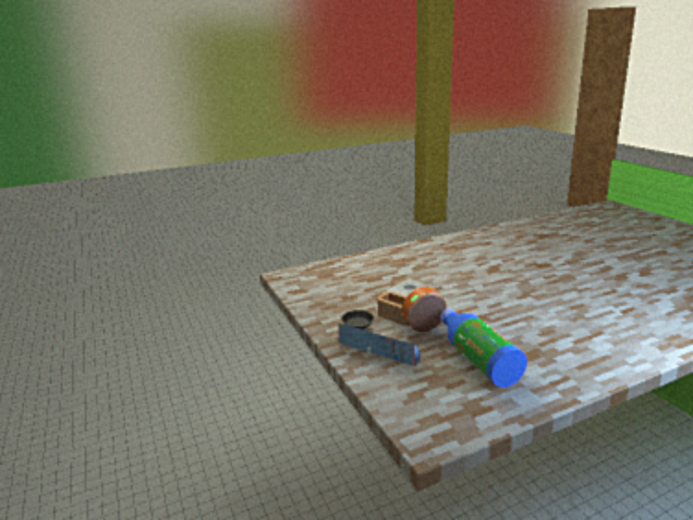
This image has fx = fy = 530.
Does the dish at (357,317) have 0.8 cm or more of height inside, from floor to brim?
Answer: Yes.
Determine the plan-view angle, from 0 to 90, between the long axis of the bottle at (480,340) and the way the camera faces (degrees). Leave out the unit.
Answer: 21
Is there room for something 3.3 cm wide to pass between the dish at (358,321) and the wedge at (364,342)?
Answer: No.
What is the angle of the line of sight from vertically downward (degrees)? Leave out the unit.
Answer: 67
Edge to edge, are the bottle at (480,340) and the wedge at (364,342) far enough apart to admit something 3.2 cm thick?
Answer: Yes.
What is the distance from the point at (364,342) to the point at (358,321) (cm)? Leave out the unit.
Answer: 10.1
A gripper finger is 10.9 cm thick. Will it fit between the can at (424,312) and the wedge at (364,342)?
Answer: No.
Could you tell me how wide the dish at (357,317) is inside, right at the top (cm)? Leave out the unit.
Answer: 6.3
